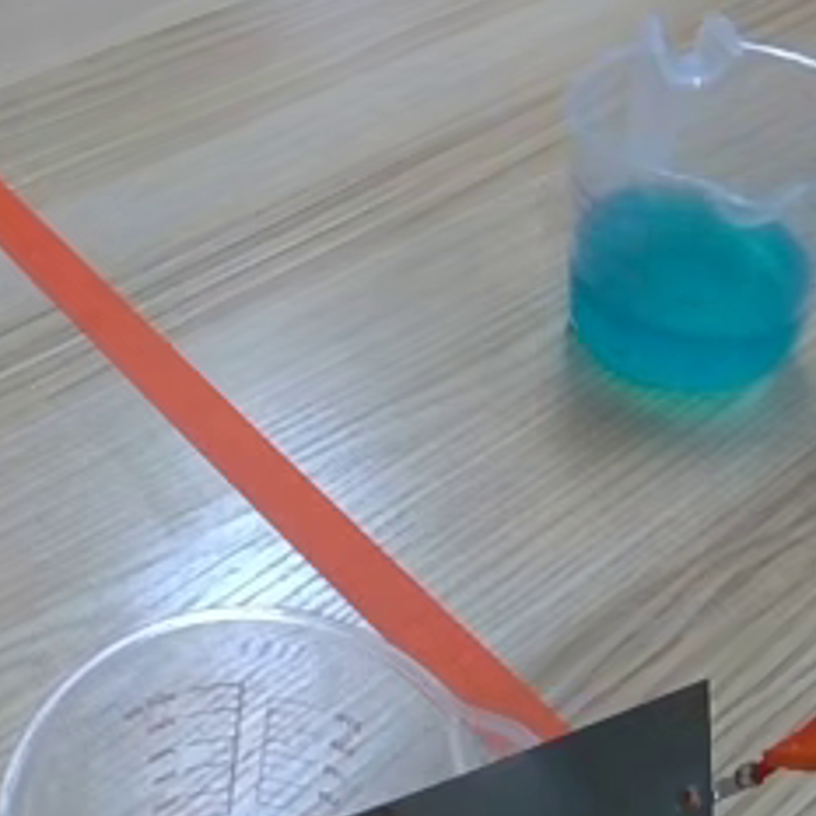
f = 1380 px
| the blue liquid at [688, 299] physical width | 7 cm |
| camera range to the blue liquid at [688, 299] | 42 cm |
